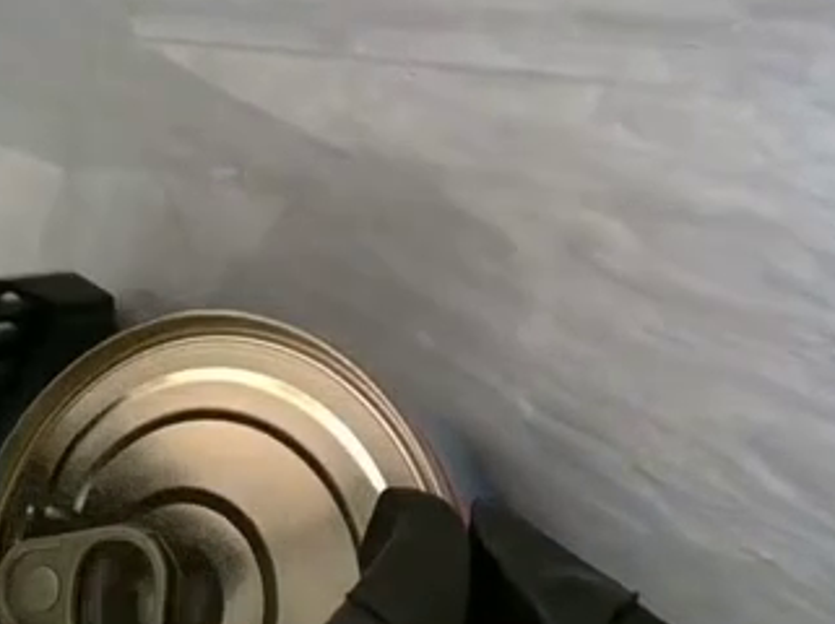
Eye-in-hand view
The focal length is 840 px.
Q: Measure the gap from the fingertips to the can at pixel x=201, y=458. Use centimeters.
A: 4.4
